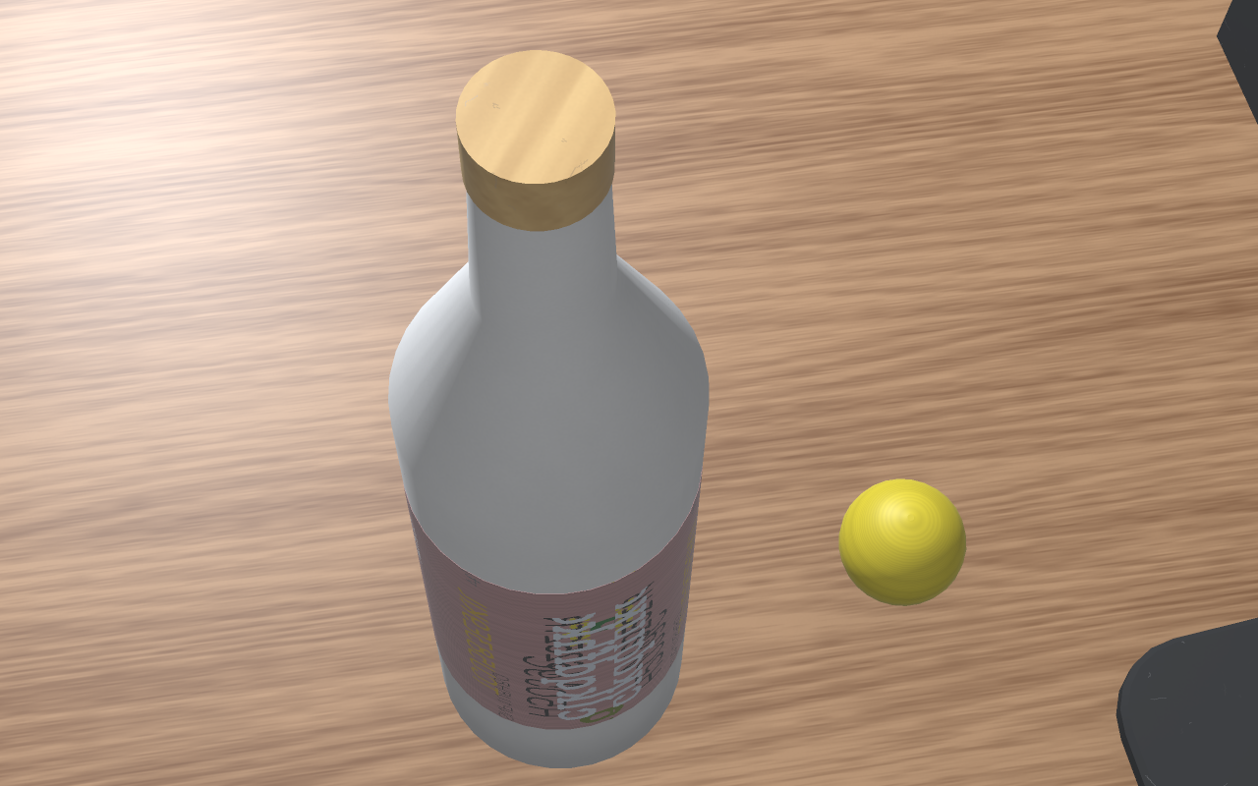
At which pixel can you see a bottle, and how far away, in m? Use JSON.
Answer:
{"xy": [550, 434], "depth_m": 0.459}

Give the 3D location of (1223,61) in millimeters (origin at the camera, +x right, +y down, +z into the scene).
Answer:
(217, -121, 766)

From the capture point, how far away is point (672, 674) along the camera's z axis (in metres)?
0.631

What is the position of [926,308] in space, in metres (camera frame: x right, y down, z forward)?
(0.102, -0.029, 0.719)

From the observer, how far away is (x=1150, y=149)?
0.749 meters

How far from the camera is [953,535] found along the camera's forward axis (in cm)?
64.5

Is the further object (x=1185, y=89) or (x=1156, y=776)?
(x=1185, y=89)

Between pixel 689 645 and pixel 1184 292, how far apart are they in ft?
0.708

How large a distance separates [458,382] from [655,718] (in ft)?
0.713

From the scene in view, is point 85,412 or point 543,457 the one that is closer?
point 543,457

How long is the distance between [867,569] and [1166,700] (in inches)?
3.98

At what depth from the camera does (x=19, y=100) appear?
752 millimetres

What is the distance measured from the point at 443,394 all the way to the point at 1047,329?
31.1 centimetres

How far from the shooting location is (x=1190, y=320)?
0.718 m

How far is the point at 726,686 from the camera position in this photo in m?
0.658

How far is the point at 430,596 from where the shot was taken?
22.47 inches

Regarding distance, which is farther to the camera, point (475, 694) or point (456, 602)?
point (475, 694)

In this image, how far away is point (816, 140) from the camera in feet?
2.457
